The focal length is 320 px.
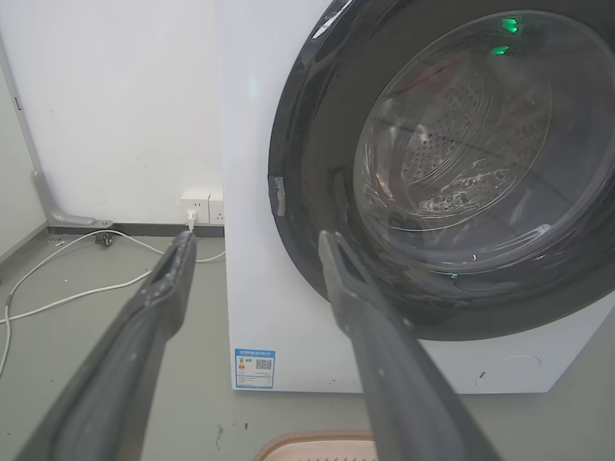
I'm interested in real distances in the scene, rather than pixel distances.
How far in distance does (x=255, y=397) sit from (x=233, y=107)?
0.550m

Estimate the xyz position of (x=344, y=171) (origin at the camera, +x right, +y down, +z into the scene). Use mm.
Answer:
(41, -66, 357)

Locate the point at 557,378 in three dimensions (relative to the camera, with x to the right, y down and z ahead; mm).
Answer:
(468, 278, 639)

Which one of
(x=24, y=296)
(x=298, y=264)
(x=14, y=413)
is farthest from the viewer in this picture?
(x=24, y=296)

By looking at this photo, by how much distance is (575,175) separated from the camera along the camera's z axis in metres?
0.415

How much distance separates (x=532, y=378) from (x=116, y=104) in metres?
1.176

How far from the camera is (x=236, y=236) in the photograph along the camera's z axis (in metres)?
0.405

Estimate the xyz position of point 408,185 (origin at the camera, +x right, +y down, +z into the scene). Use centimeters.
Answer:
(13.1, -6.0, 43.2)

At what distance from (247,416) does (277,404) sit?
0.202ft

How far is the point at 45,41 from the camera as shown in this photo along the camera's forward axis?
2.335ft

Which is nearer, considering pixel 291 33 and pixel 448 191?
pixel 291 33

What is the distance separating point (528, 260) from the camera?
17.27 inches

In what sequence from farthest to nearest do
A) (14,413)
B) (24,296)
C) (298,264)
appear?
(24,296) → (14,413) → (298,264)

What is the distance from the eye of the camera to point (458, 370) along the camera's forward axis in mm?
601

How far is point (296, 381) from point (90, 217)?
0.932m

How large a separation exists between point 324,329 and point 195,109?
71.1 cm

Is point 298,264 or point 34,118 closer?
point 298,264

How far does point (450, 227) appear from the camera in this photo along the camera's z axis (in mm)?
460

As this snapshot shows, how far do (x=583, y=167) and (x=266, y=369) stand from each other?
0.544m

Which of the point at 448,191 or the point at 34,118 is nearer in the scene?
the point at 448,191

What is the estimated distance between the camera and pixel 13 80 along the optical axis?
0.754m

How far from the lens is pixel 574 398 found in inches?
26.62

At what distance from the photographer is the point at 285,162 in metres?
0.331
